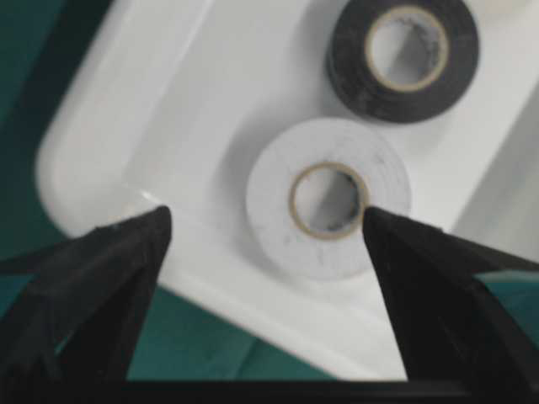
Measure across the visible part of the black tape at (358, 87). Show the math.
Physical span ≈ 6.7 cm
Edges: (328, 61), (477, 61)
Span in pixels = 477 - 328 = 149 px
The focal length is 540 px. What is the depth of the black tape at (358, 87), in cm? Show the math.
Distance = focal length * physical span / span in pixels = 540 * 6.7 / 149 = 24.3 cm
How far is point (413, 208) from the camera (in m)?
0.264
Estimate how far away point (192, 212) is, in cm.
26.3
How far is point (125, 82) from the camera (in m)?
0.236
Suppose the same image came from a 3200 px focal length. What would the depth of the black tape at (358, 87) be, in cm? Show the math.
Distance = focal length * physical span / span in pixels = 3200 * 6.7 / 149 = 143.9 cm
